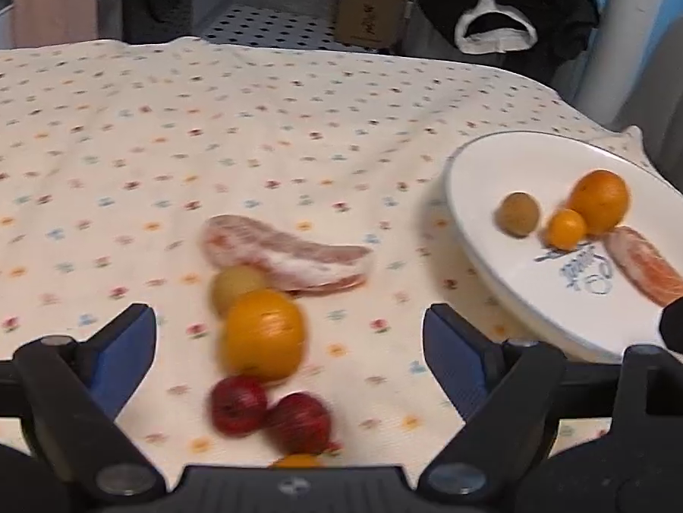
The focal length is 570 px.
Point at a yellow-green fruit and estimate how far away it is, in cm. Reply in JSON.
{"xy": [236, 280], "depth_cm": 25.1}
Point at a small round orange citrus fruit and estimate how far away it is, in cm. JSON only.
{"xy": [265, 324], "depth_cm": 21.8}
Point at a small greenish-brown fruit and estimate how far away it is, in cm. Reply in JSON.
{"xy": [518, 215], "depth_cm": 32.1}
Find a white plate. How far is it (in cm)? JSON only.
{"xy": [573, 301], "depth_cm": 28.8}
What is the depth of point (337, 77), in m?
0.495
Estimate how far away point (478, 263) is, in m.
0.260
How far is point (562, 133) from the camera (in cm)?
46.5
